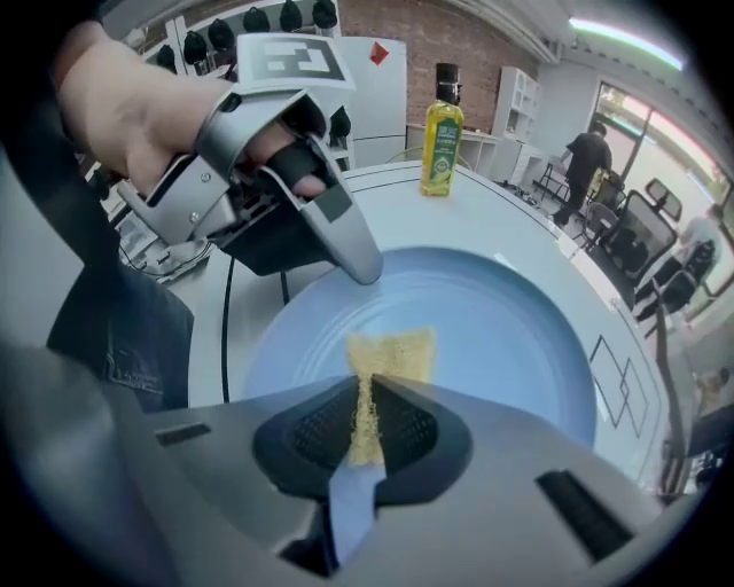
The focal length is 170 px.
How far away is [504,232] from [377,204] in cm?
20.2

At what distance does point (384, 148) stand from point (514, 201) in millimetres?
1525

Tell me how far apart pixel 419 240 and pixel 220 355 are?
0.254 meters

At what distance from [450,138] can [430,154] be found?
0.038m

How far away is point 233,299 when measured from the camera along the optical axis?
6.62 inches

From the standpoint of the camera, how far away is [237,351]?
0.442ft

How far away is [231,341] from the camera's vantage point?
141 millimetres

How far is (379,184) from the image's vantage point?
311mm

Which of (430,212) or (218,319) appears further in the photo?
(430,212)

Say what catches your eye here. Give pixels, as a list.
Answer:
- bottle (436, 128)
- thin yellow sponge (384, 368)

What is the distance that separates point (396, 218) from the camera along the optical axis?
9.34 inches

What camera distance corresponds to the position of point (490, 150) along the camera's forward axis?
5.449 ft

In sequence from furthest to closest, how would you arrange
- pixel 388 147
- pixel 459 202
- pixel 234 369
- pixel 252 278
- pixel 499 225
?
pixel 388 147, pixel 459 202, pixel 499 225, pixel 252 278, pixel 234 369

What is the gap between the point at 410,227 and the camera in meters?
0.224

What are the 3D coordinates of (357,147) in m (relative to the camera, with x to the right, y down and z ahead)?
(-0.073, -1.227, 1.229)

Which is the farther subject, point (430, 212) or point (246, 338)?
point (430, 212)

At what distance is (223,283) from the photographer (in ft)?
0.602

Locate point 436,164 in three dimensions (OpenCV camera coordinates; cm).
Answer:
(10.9, -19.5, 22.1)
